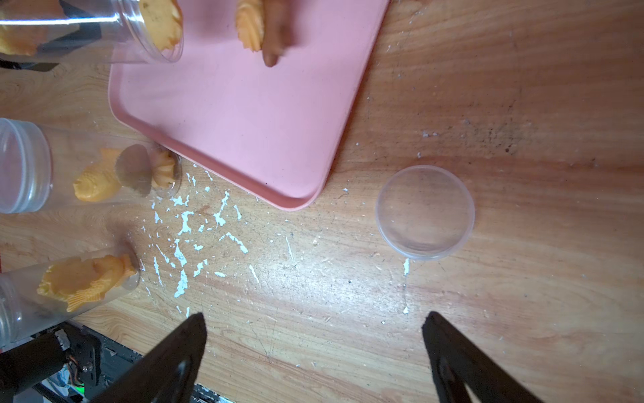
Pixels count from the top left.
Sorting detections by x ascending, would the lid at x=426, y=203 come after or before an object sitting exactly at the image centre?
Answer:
after
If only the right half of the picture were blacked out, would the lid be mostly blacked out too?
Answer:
yes
